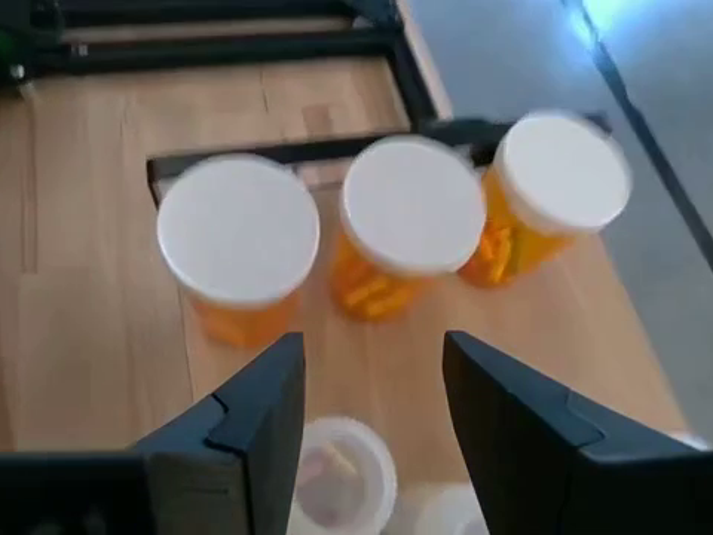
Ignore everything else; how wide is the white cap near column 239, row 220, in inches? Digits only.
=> 1.7
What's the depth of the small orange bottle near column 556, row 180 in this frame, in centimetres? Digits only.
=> 15.6
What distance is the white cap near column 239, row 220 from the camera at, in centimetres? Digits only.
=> 13.3
